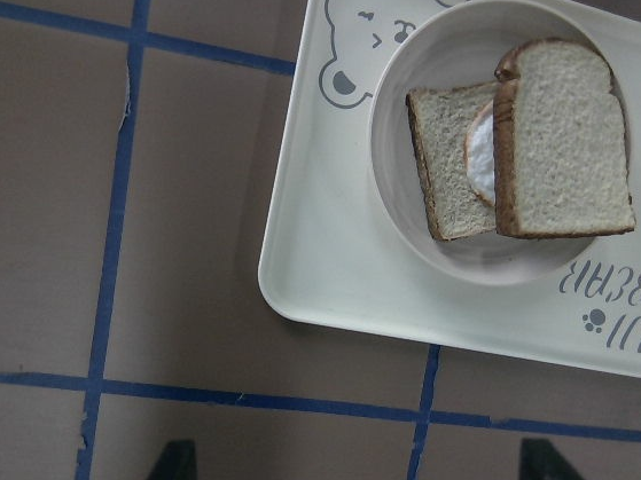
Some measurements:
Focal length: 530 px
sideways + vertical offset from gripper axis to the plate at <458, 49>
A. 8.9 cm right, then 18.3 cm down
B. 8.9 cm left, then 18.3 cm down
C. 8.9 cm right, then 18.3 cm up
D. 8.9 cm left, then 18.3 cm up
C
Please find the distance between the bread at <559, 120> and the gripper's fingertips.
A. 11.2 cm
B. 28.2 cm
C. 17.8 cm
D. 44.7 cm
B
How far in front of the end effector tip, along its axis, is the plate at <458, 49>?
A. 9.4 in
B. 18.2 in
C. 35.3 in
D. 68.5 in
A
